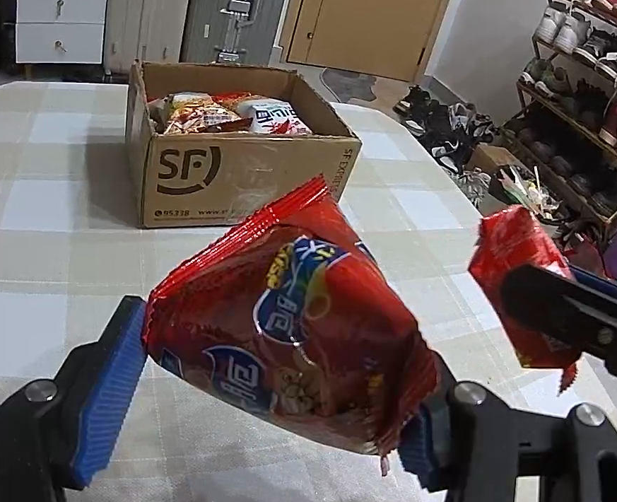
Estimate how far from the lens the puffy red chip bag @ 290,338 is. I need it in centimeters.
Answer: I'd estimate 10.4 cm.
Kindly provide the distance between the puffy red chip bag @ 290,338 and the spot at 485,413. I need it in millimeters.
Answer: Roughly 49 mm.
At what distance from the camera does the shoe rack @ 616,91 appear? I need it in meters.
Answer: It's 1.664 m away.
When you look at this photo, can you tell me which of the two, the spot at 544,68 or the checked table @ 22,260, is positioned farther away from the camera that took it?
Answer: The spot at 544,68 is more distant.
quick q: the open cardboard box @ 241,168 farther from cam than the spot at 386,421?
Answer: Yes
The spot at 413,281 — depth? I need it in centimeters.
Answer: That's 56.5 cm.
